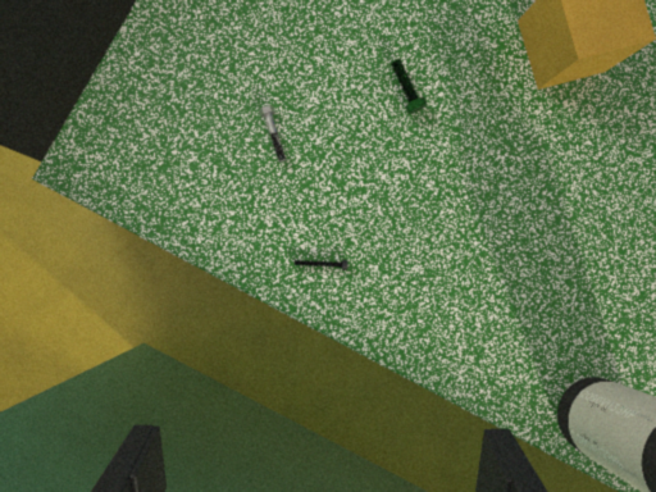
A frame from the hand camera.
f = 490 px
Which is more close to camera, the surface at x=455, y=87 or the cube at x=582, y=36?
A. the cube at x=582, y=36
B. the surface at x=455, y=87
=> A
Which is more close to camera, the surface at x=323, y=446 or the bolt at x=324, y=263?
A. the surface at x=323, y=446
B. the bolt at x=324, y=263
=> B
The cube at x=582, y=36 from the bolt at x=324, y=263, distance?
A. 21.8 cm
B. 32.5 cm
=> A
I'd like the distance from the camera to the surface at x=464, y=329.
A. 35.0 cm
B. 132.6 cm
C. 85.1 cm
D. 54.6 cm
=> A
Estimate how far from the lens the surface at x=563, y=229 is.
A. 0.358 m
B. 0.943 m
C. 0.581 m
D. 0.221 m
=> A
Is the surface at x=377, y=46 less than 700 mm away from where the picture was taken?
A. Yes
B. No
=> A
